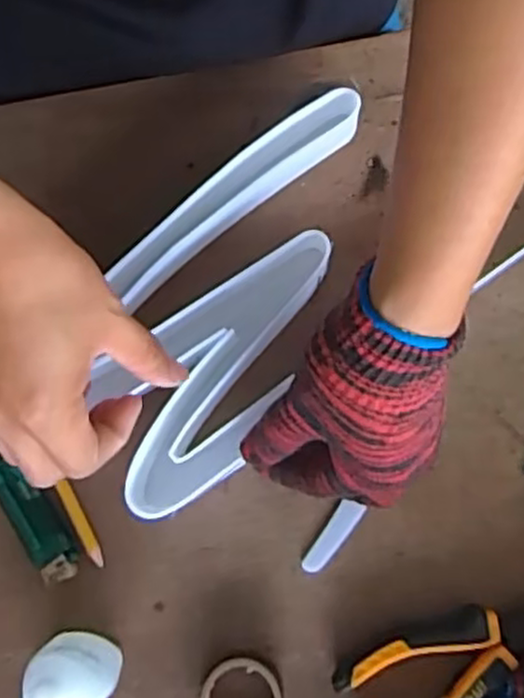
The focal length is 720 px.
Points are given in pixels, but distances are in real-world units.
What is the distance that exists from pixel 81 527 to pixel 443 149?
31.3 centimetres

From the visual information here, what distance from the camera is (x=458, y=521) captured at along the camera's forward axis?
0.452 metres

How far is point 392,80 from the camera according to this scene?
1.617 ft

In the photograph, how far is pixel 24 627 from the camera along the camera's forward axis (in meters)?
0.460

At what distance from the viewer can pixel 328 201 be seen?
480 millimetres

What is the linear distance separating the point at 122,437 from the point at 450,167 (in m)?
0.224

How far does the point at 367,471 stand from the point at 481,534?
4.70 inches

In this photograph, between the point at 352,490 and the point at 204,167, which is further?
the point at 204,167

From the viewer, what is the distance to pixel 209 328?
43.7cm

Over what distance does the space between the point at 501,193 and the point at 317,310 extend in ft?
0.652

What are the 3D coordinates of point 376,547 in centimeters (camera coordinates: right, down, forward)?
(6.9, 11.2, 45.4)

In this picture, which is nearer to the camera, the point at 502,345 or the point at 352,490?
the point at 352,490

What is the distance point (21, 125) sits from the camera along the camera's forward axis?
0.509m

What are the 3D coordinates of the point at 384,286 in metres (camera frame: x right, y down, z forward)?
(0.056, -0.029, 0.324)

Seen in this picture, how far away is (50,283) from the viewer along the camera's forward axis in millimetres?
344

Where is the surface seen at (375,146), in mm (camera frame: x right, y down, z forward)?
(80, -144, 489)

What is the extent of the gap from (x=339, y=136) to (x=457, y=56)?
0.206 metres

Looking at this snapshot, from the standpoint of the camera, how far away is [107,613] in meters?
0.460

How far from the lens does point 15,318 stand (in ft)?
1.124

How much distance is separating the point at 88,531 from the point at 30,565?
1.59 inches
